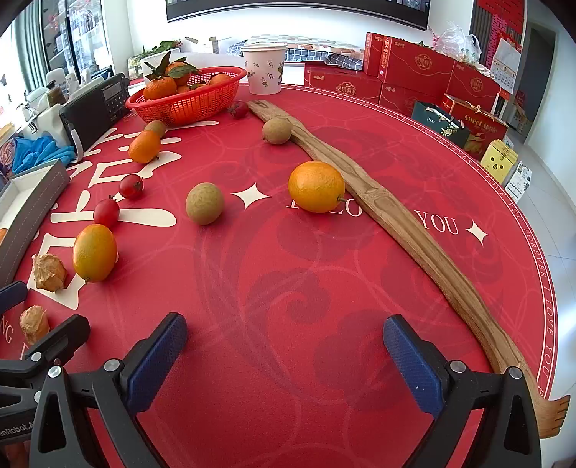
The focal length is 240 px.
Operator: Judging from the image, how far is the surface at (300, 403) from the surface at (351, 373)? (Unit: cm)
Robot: ~2.8 centimetres.
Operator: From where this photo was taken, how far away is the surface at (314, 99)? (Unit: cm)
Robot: ~31.8 centimetres.
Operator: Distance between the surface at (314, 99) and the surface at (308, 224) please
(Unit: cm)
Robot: ~26.0 centimetres.
